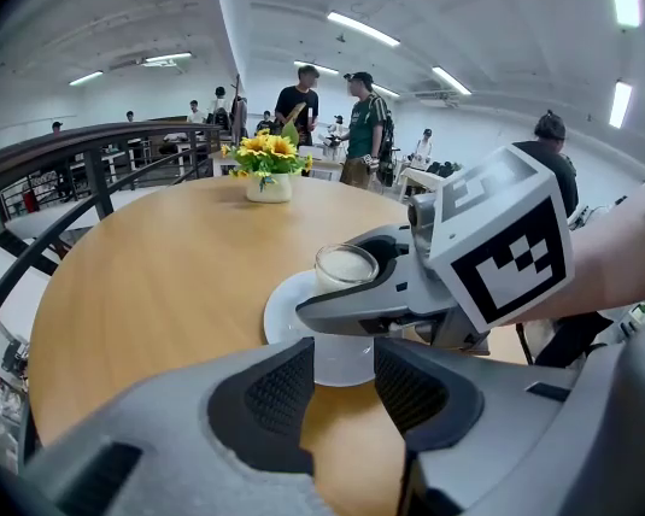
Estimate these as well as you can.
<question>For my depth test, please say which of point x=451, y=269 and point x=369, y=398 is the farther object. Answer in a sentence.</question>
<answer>As for point x=451, y=269 and point x=369, y=398, the farther away is point x=369, y=398.</answer>
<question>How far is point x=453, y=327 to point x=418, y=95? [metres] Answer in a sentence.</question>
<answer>The distance from point x=453, y=327 to point x=418, y=95 is 6.887 m.</answer>
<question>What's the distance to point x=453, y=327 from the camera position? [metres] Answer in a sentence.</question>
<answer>Seen from the camera, point x=453, y=327 lies at a depth of 0.093 m.</answer>
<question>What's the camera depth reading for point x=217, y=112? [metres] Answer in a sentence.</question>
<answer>From the viewpoint of this photo, point x=217, y=112 is 2.479 m away.</answer>
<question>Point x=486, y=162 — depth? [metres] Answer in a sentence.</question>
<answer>In camera coordinates, point x=486, y=162 has a depth of 0.082 m.</answer>
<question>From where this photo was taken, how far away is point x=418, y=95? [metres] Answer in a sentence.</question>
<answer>Seen from the camera, point x=418, y=95 lies at a depth of 3.900 m.</answer>
